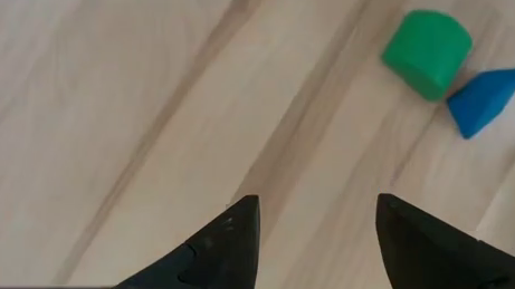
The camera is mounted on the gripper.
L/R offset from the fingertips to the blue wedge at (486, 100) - 9.4 cm right
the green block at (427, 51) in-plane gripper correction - 5.8 cm right, 4.1 cm up
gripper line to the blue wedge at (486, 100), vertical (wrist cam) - 1.6 cm up
